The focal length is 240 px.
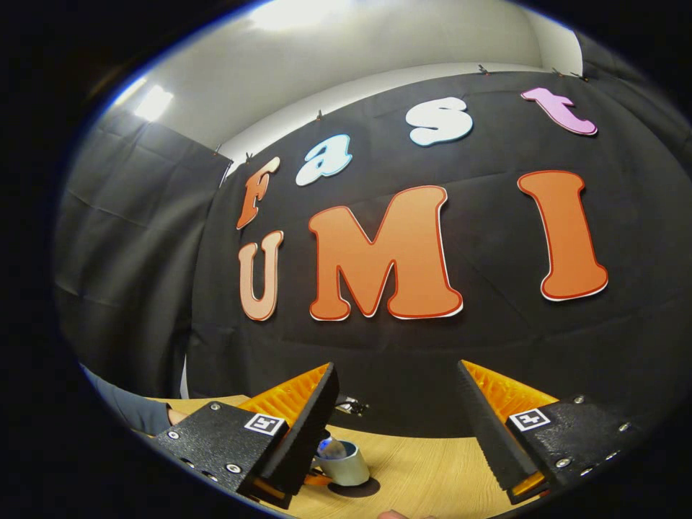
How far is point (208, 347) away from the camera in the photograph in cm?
76.3

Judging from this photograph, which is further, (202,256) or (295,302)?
(202,256)

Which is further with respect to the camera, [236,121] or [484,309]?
[236,121]

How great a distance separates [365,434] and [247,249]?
76.1cm

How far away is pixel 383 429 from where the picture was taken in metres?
0.385

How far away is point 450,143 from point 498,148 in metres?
0.121

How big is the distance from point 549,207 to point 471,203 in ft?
0.511

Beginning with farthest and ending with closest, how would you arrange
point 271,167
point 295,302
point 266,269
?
point 271,167 → point 266,269 → point 295,302

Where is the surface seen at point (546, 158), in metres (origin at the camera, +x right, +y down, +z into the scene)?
(0.396, -0.250, 0.295)

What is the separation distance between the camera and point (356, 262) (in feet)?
1.586

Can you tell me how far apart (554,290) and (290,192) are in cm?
77.7

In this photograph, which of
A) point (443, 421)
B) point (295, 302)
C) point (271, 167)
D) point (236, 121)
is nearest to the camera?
point (443, 421)

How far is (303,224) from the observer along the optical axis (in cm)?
62.5

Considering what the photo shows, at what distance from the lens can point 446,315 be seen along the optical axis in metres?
0.357

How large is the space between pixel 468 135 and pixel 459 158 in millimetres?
94

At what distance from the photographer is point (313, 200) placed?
2.098ft

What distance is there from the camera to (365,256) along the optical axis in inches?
18.67

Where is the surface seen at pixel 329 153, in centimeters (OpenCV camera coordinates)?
(-7.0, -39.6, 69.6)

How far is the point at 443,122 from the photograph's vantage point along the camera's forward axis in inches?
18.76

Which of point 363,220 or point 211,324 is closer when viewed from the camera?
point 363,220

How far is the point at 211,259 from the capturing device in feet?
2.970

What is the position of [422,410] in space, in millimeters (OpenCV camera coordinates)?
(134, 343, 347)

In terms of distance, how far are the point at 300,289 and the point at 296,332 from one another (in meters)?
0.128
